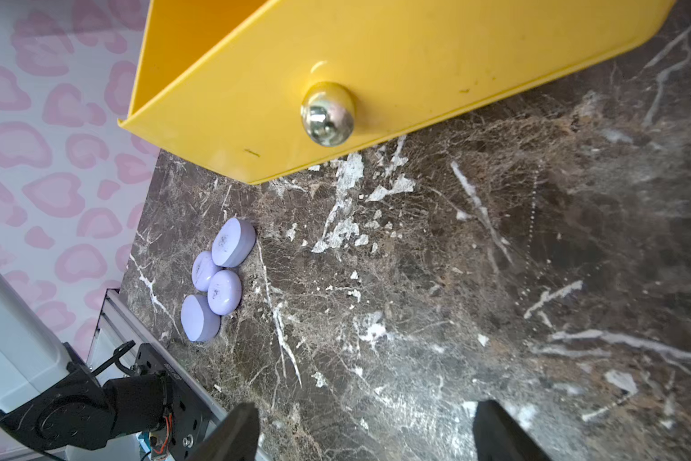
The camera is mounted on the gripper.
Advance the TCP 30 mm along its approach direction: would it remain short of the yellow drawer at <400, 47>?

Yes

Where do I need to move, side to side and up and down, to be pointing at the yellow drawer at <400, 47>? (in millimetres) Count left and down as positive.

(-12, -99)

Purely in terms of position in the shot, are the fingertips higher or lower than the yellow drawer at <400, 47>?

Lower

